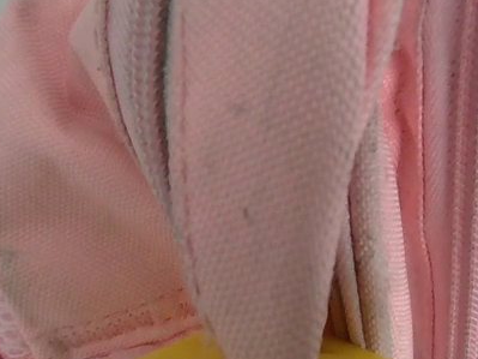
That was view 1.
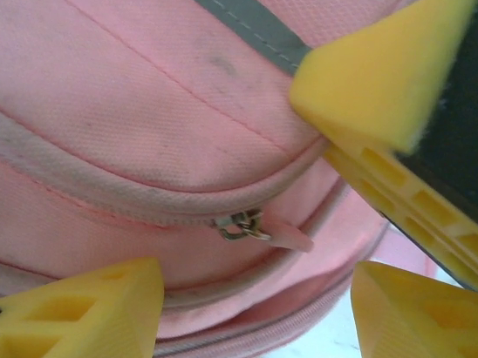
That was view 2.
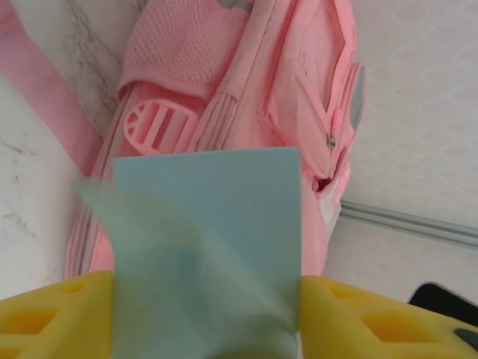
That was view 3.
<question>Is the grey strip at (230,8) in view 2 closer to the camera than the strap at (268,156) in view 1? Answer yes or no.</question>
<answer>no</answer>
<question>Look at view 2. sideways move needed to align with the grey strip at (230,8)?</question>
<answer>left 0.3 inches</answer>
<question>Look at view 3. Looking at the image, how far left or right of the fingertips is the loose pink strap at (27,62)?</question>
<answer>left 4.0 inches</answer>
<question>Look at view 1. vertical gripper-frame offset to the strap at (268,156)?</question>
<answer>up 1.9 inches</answer>
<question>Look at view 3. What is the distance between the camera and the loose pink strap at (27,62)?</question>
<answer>7.2 inches</answer>
